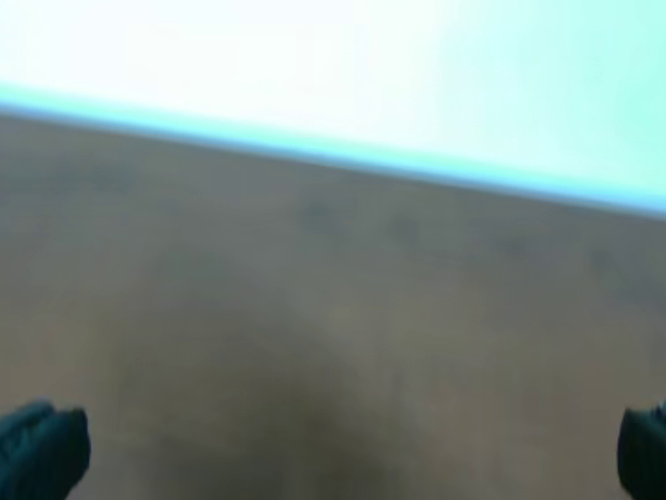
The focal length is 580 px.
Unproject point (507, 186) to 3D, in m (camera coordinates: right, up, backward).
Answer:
(0.192, 0.070, -0.627)

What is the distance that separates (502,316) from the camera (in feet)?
1.605

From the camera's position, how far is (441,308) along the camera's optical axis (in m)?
0.488

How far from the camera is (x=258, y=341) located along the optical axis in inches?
17.40

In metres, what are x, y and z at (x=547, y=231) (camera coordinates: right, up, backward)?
(0.217, 0.019, -0.579)

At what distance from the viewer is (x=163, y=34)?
1.850 feet

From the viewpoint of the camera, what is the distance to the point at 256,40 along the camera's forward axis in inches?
21.96

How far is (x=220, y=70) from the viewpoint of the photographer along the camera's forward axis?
0.584 m

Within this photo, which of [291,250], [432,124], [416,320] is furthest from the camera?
[432,124]

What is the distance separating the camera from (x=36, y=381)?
39.8cm

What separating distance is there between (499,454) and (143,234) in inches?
13.22

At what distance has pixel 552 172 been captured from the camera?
627 mm

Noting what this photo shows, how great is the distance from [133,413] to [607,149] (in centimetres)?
51.9

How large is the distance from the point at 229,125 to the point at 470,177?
26.8 cm

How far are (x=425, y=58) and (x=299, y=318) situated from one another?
0.922 feet

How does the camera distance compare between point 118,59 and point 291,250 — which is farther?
point 118,59

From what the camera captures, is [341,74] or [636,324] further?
[341,74]

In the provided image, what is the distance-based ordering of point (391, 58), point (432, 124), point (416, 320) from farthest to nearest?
point (432, 124) > point (391, 58) > point (416, 320)

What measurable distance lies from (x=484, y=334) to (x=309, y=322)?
0.143m

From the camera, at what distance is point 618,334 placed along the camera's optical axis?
0.490 metres

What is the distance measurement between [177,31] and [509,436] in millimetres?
466

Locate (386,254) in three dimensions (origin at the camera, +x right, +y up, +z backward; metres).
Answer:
(0.049, -0.004, -0.526)

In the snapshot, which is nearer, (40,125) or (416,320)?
(416,320)
